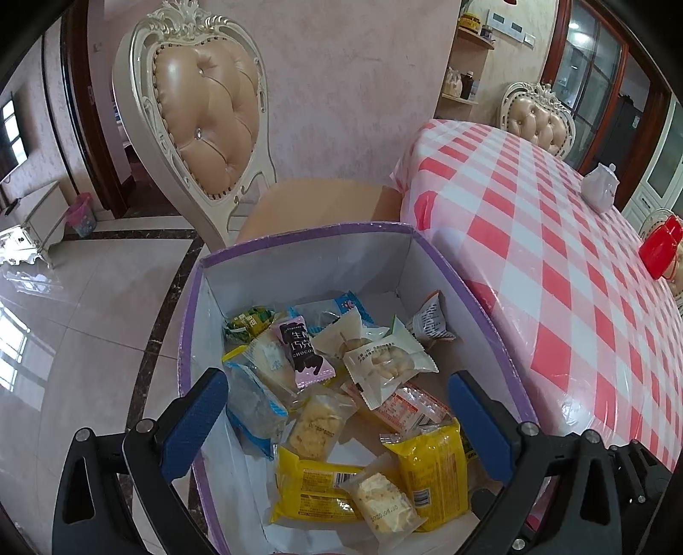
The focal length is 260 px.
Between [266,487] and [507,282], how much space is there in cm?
31.9

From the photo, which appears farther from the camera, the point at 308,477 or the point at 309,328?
the point at 309,328

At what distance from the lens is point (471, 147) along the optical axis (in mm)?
463

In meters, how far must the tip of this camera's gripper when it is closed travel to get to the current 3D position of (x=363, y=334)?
0.121

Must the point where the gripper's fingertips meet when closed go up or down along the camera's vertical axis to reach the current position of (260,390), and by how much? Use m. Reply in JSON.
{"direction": "down", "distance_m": 0.046}

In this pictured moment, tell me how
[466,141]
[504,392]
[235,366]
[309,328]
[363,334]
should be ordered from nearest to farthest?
[504,392], [235,366], [363,334], [309,328], [466,141]

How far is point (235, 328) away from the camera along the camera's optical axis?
27.7 centimetres

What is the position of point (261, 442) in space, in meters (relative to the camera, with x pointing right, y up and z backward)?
(-0.071, -0.138, -0.211)

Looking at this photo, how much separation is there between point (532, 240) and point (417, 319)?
8.26 inches

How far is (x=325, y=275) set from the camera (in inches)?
12.11

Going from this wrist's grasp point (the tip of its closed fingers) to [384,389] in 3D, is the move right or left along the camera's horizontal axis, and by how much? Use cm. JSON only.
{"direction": "right", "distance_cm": 4.2}

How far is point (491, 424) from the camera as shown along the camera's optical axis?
0.069 m

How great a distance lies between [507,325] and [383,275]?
0.557 feet

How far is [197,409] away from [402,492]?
0.185 meters

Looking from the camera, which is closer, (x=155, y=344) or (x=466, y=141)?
(x=466, y=141)

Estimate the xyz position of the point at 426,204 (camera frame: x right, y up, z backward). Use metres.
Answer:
(0.113, 0.114, -0.306)

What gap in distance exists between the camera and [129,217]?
1.286 metres

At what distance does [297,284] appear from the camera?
30.2 centimetres

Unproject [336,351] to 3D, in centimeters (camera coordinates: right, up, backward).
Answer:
(-0.1, -5.6, -25.4)

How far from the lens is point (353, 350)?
0.246 m

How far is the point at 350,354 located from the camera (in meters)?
0.247

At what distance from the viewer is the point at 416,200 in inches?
12.86

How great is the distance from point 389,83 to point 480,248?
0.934 metres

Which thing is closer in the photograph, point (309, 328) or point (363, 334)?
point (363, 334)

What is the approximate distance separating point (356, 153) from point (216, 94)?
0.810m

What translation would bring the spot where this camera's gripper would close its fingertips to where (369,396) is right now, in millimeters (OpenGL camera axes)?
(29, -55, -88)

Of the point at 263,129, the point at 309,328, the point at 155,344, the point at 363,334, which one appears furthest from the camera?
the point at 155,344
